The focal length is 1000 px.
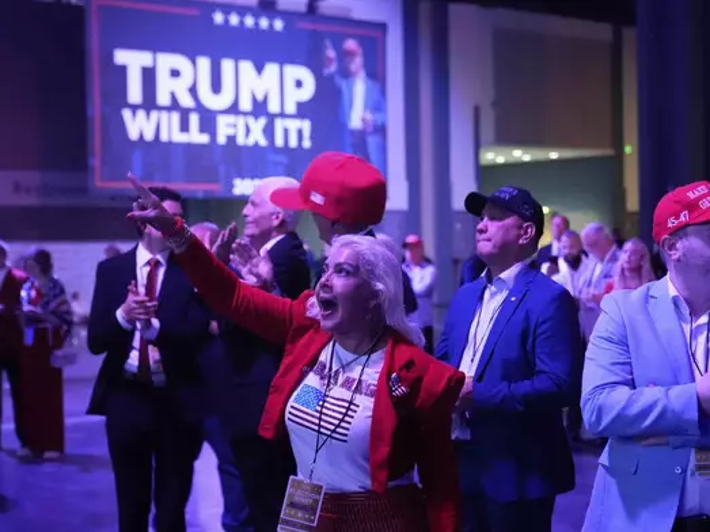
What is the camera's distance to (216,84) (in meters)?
13.4

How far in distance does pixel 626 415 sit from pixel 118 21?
37.8 ft

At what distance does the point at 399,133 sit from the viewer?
15.5m

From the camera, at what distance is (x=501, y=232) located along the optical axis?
3.14 metres

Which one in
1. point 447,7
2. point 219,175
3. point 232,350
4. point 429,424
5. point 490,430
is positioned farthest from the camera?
point 447,7

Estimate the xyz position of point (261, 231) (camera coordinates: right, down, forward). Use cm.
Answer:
(-35, -13, 379)

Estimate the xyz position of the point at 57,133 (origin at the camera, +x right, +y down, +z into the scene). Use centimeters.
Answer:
(-390, -174, 1325)

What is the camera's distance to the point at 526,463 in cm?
299

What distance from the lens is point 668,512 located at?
7.61 ft

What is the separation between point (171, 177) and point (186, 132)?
2.05 feet

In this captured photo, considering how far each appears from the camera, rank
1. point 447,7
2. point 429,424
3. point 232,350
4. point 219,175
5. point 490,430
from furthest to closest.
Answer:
point 447,7
point 219,175
point 232,350
point 490,430
point 429,424

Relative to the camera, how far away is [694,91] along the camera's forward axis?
994 centimetres

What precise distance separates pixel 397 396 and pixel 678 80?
854 centimetres

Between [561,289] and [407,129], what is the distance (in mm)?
12668

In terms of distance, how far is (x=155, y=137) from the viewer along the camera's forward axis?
42.5 feet

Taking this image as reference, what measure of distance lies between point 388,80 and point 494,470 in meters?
12.9

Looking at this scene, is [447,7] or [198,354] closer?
[198,354]

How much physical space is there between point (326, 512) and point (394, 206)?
43.4 ft

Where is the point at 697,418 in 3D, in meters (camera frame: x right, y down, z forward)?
(0.77, 0.34, 2.23)

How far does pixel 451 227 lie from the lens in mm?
15854

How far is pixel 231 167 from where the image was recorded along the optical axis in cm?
1354

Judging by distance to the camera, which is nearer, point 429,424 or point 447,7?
point 429,424
